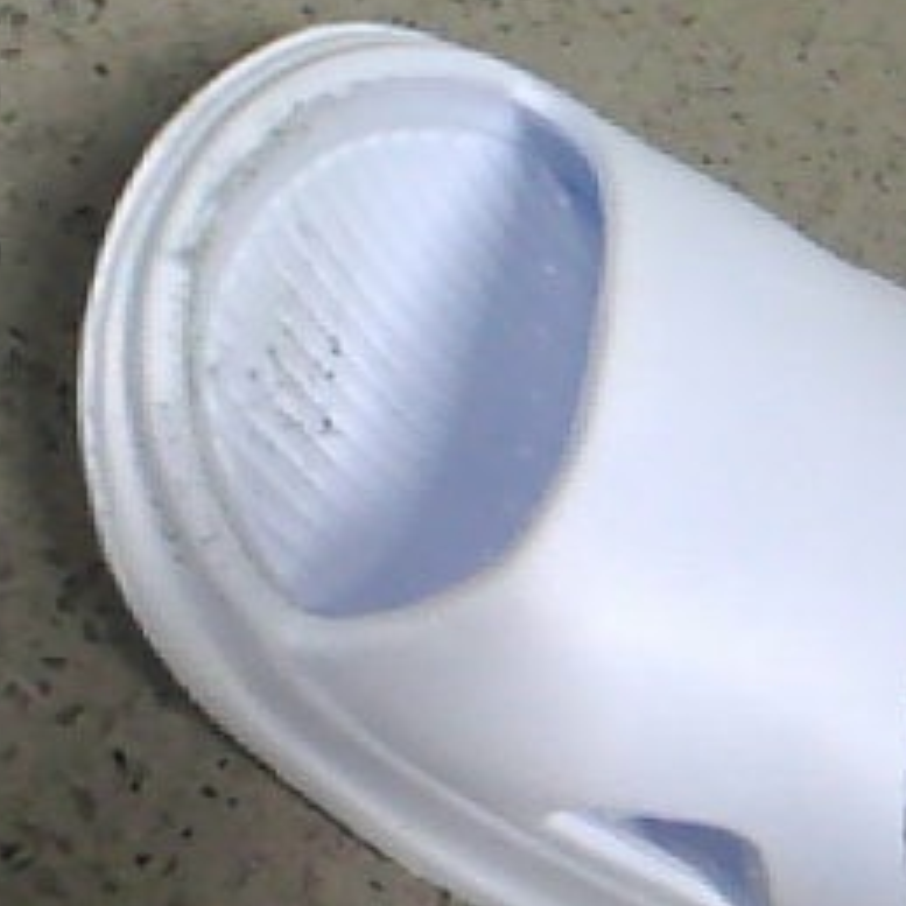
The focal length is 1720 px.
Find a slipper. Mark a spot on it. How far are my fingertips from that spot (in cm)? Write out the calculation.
Where the fingertips would meet: at (444, 714), depth ≈ 11.6 cm
Slipper: at (554, 505), depth ≈ 18.0 cm
Forward = object depth - fingertip depth = 18.0 - 11.6 = 6.4 cm
Right of the fingertips ≈ 1.1 cm
Down from the fingertips ≈ -0.4 cm
Distance = sqrt(forward^2 + right^2 + down^2) = sqrt(6.4^2 + 1.1^2 + (-0.4)^2) = 6.5 cm
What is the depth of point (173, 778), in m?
0.191
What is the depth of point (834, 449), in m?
0.203
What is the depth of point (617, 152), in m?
0.214
